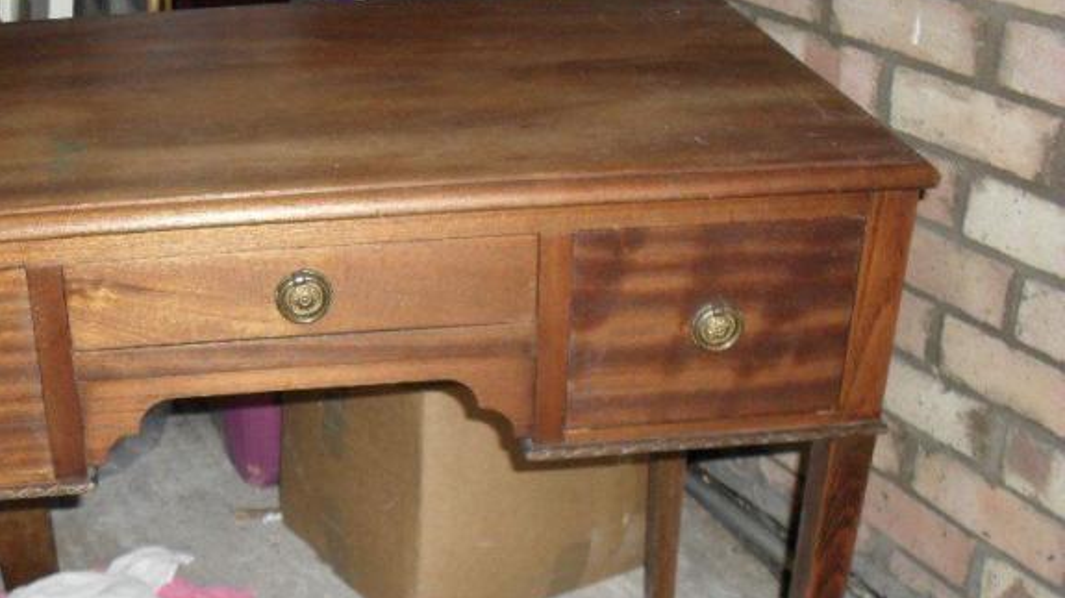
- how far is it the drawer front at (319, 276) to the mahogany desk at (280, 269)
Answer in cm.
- about 2.8 centimetres
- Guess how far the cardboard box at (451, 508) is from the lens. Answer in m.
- about 2.286 metres
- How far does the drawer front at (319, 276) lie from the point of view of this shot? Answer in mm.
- about 1631 millimetres
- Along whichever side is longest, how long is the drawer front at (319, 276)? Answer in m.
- about 0.334 metres
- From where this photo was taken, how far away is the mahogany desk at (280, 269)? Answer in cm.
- about 162.8 centimetres
